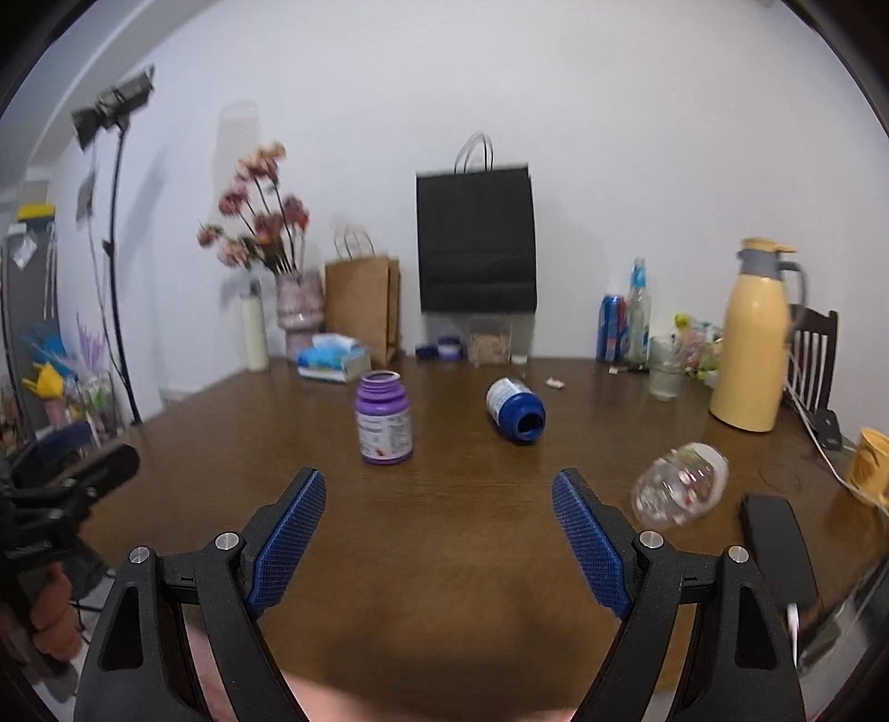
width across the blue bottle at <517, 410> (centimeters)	6.2
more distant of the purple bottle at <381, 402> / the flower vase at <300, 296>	flower vase
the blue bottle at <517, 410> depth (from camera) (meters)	0.408
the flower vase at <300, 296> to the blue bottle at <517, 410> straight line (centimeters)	63.6
